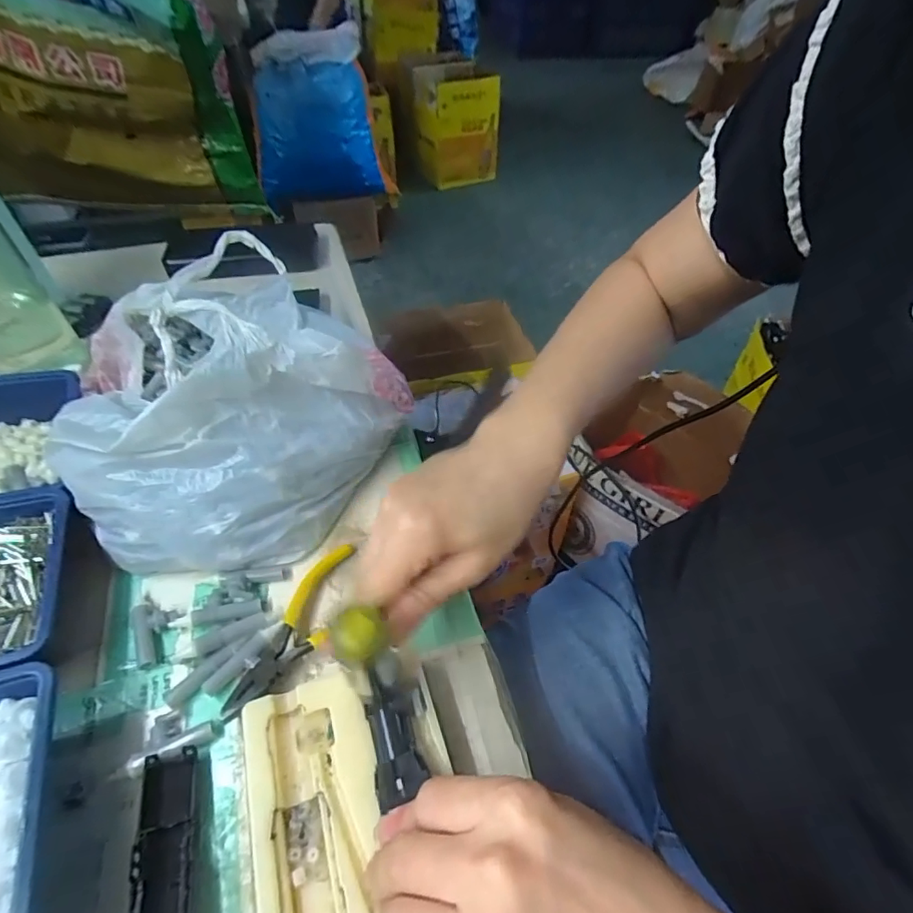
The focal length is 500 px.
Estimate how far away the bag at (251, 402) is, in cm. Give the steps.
Edge pixels: (329, 314), (108, 556)
True size ≈ 22.4 cm
Size in pixels = √((329 - 108)² + (556 - 314)²) = 328 px
Distance from the camera = focal length × true size / size in pixels = 500 × 22.4 / 328 = 34.1 cm
